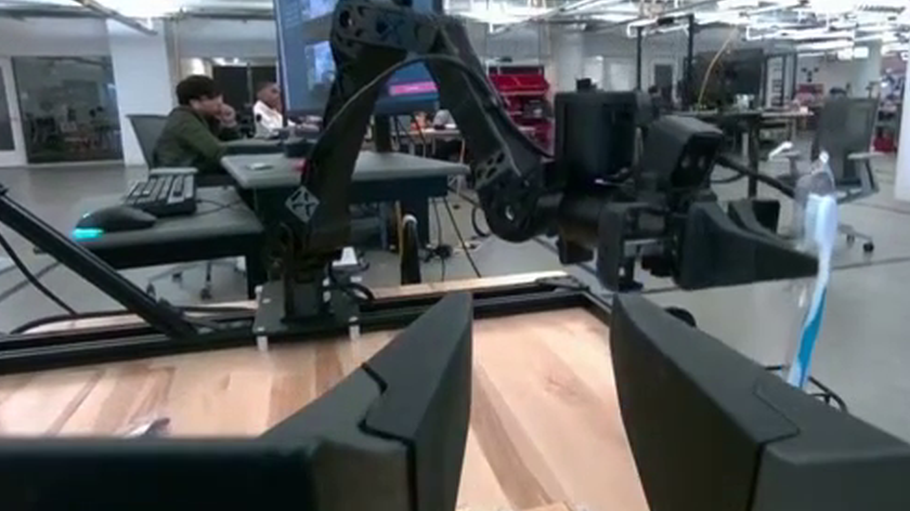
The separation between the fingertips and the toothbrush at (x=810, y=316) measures 305 mm.
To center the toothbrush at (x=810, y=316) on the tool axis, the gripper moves 179 mm to the right and 125 mm down.
